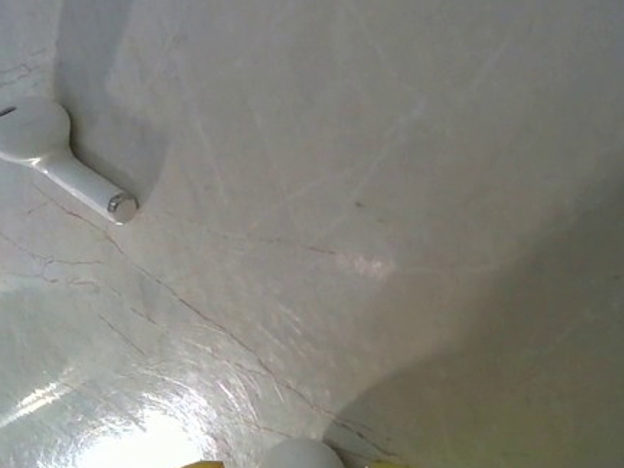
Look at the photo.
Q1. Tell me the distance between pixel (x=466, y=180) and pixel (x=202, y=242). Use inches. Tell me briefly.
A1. They're about 2 in apart.

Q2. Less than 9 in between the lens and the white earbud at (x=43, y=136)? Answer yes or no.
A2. Yes.

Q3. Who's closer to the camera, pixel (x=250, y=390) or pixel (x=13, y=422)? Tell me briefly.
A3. Pixel (x=250, y=390) is closest.

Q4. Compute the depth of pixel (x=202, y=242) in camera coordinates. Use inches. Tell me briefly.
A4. Looks like 4 in.

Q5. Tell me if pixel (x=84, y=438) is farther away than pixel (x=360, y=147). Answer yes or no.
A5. Yes.

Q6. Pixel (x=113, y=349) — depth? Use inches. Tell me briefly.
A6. That's 5 in.

